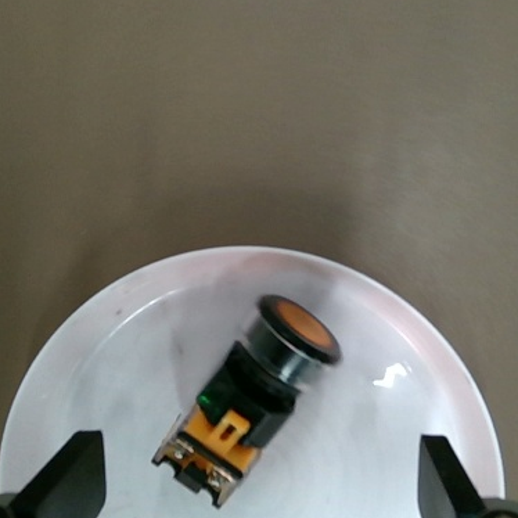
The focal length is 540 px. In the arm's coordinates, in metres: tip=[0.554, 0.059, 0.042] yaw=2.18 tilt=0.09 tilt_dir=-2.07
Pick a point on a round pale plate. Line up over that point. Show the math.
Round pale plate: at (324, 513)
Going straight down, the gripper lands at: (271, 429)
Gap right in the image ≈ 0.017 m
Gap up in the image ≈ -0.045 m
Image right, in the arm's axes = (cos(yaw), sin(yaw)) = (cos(2.18), sin(2.18)) = (-0.572, 0.820)
Image up, in the arm's axes = (-sin(yaw), cos(yaw)) = (-0.820, -0.572)
Move = gap right × image right + gap up × image up = 0.017 × (-0.572, 0.820) + (-0.045) × (-0.820, -0.572) = (0.027, 0.040) m
Target = tip + move = (0.554, 0.059) + (0.027, 0.040) = (0.581, 0.099) m
Length of the move = √(0.027² + 0.040²) = 0.048 m
Already lined up (within 0.02 m)? 0.048 ≥ 0.02, so no
